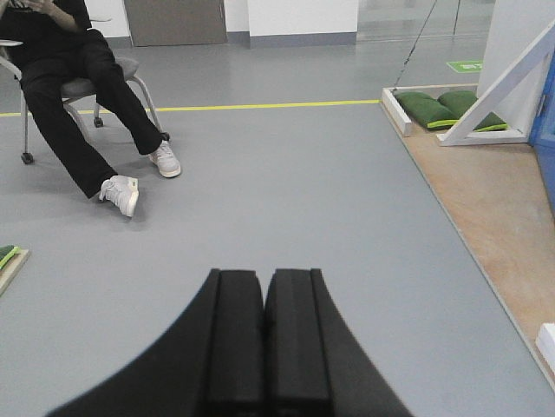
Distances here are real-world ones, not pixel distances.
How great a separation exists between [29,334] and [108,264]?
0.320 metres

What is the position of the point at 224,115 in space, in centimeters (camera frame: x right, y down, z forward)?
(-26.0, -44.4, 258.8)

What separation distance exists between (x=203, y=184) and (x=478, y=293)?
1154 mm

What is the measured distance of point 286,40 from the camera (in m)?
3.846

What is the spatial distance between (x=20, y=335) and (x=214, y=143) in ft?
4.220

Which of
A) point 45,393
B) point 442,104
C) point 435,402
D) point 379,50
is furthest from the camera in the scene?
point 379,50

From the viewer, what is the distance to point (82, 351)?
3.889 ft

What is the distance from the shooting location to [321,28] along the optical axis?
12.409ft

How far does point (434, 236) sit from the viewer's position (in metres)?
1.519

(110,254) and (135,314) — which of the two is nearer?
(135,314)

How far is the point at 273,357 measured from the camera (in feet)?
0.319

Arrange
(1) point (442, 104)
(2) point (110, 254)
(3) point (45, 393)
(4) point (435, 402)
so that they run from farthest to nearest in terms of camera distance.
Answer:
(1) point (442, 104), (2) point (110, 254), (3) point (45, 393), (4) point (435, 402)

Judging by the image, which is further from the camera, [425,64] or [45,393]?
[425,64]

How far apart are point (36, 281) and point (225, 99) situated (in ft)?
5.679

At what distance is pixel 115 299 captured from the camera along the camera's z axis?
1.343 meters

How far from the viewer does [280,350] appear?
99mm

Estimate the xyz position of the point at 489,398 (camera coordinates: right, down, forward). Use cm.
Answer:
(52.0, 48.9, 100.7)

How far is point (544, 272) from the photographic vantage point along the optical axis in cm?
133.2

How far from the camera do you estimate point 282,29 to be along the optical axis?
149.43 inches

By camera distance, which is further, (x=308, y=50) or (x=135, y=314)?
(x=308, y=50)

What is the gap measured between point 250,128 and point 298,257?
113.1 cm

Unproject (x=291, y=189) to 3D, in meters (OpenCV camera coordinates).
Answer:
(0.105, 0.002, 1.831)

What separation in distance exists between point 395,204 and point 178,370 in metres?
1.696
